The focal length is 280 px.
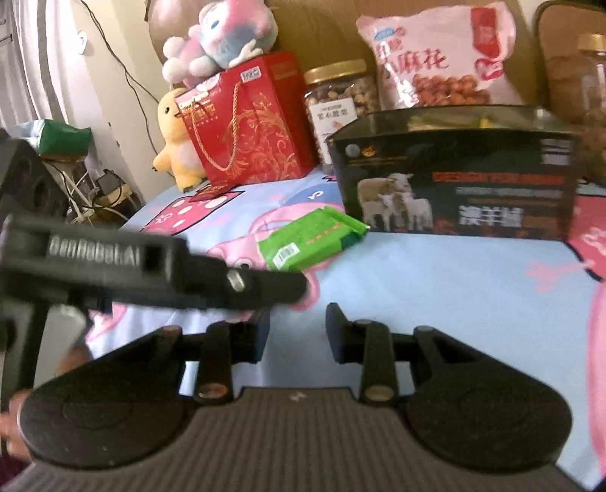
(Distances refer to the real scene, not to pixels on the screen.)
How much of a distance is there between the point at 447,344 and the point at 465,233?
14.2cm

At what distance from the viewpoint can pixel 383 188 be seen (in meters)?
0.203

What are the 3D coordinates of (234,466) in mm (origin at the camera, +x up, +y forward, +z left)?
(-37, 36, 11)

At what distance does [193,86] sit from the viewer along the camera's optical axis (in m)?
0.416

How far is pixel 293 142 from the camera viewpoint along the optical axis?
384 millimetres

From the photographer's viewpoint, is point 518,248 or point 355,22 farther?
point 355,22

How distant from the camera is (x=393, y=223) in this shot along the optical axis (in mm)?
215

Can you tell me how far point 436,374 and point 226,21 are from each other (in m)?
0.468

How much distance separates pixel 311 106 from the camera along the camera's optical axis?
0.337 meters

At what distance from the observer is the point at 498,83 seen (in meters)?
0.218

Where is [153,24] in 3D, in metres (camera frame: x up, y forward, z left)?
(0.540, 0.464, 0.353)

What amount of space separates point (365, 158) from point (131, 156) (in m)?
0.704

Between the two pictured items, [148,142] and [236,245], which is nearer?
[236,245]

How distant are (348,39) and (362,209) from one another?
0.320m

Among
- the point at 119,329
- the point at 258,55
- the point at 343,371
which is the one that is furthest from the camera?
the point at 258,55

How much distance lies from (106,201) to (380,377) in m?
0.783

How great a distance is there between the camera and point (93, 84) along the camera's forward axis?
1.686 ft

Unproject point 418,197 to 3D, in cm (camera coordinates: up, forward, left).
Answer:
(3.4, 19.1, -8.9)

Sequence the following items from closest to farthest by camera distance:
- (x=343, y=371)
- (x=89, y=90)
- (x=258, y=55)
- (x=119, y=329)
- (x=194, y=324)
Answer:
(x=343, y=371) → (x=194, y=324) → (x=119, y=329) → (x=258, y=55) → (x=89, y=90)

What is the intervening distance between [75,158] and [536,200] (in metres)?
1.004

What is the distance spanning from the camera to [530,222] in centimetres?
14.9

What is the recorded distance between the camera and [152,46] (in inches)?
19.84

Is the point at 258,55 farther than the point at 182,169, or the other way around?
the point at 182,169
